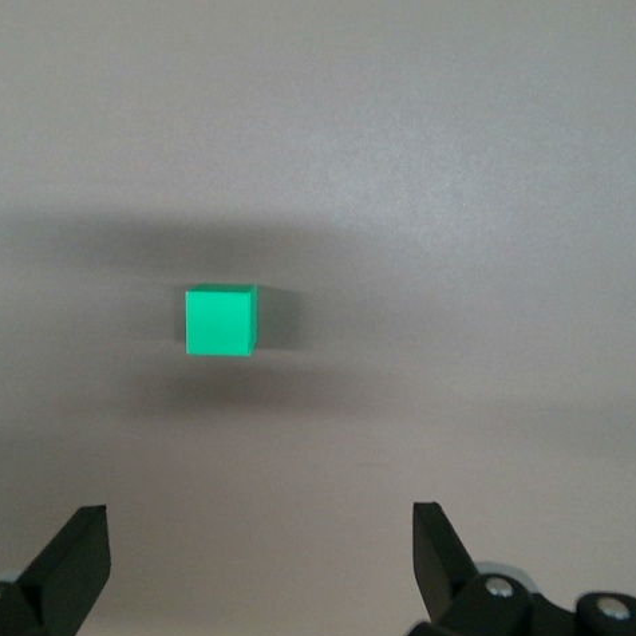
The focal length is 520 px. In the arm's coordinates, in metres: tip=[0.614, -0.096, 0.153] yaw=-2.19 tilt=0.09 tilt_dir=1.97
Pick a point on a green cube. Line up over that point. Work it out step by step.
Green cube: pixel (221, 322)
Going straight down, the gripper lands at: (287, 370)
Gap right in the image: about -0.034 m
Gap up in the image: about 0.037 m
Image right, in the arm's axes = (cos(yaw), sin(yaw)) = (cos(-2.19), sin(-2.19)) = (-0.580, -0.814)
Image up, in the arm's axes = (-sin(yaw), cos(yaw)) = (0.814, -0.580)
Move = gap right * image right + gap up * image up = -0.034 * (-0.580, -0.814) + 0.037 * (0.814, -0.580) = (0.050, 0.006) m
New position = tip + move = (0.614, -0.096) + (0.050, 0.006) = (0.664, -0.090) m
Length of the move = sqrt(0.050^2 + 0.006^2) = 0.050 m
Already lined up (within 0.02 m)? 0.050 >= 0.02, so no
